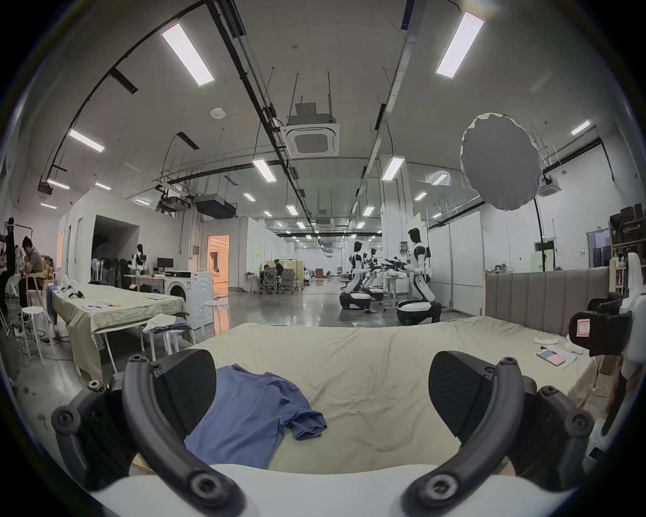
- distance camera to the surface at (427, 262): 4.47 m
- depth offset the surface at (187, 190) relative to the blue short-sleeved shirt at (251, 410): 5.82 m
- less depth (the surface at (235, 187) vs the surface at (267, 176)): The surface at (267, 176)
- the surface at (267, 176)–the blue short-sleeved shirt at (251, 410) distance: 5.33 m
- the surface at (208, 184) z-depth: 7.07 m
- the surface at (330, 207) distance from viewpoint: 9.44 m
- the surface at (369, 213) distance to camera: 8.07 m
